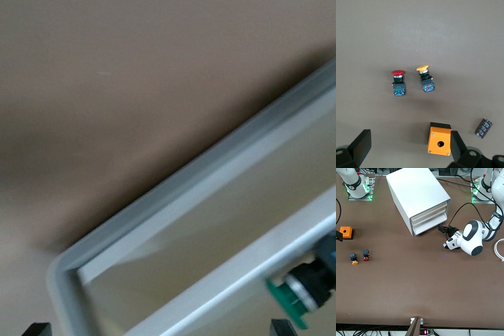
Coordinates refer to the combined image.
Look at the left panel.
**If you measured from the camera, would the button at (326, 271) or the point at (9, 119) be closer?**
the point at (9, 119)

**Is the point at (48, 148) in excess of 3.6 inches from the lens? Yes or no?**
yes

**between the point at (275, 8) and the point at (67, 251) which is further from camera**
the point at (67, 251)

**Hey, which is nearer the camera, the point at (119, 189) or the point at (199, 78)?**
the point at (199, 78)

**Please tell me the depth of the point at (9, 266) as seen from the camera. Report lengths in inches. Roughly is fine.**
10 inches

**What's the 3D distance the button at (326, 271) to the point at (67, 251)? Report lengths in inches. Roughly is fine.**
7 inches

